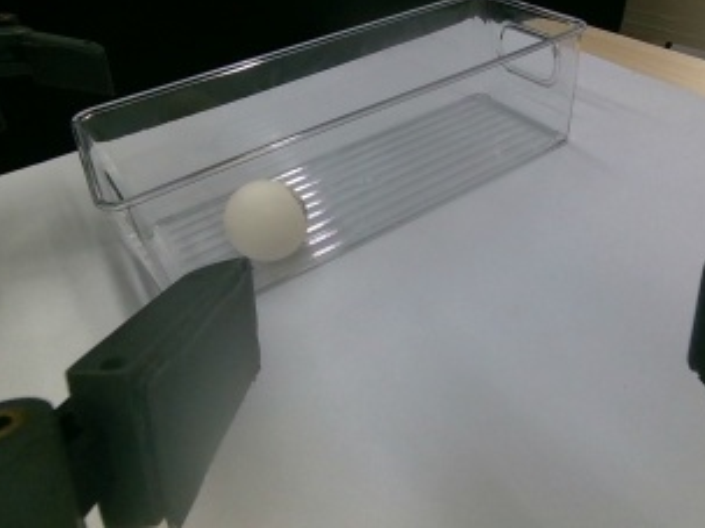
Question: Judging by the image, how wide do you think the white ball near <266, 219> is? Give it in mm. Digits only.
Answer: 38

